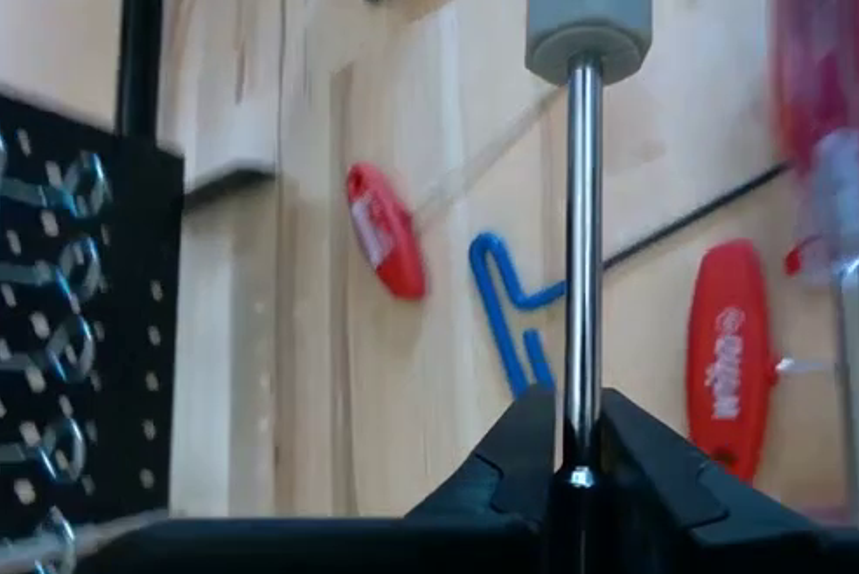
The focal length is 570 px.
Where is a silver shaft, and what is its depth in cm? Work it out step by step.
Position in the image: (584, 89)
Edge pixels: (581, 466), (584, 58)
Size in the image = √((584 − 581)² + (466 − 58)²) = 408 px
Real size ≈ 7.3 cm
Distance = focal length × real size ÷ size in the image = 570 × 7.3 ÷ 408 = 10.2 cm
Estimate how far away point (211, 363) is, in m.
0.333
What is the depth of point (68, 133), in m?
0.284
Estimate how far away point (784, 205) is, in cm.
18.0
